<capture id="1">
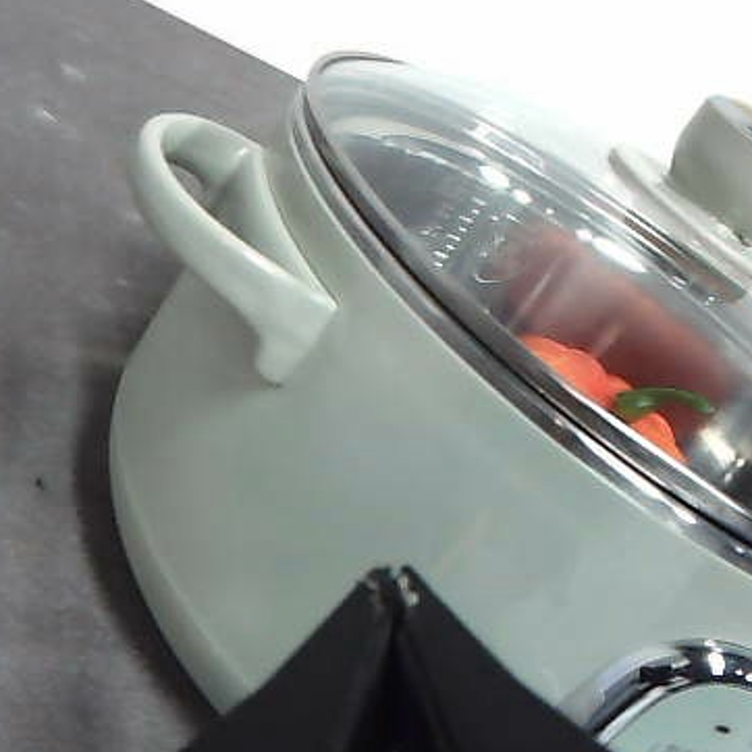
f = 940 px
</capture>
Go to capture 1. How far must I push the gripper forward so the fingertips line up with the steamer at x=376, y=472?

2.6 in

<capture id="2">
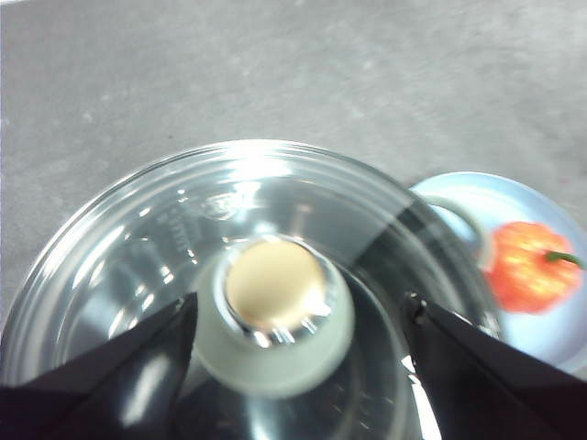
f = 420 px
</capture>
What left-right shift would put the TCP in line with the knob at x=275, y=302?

0.4 in to the left

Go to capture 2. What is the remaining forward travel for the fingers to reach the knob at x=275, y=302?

0.6 in

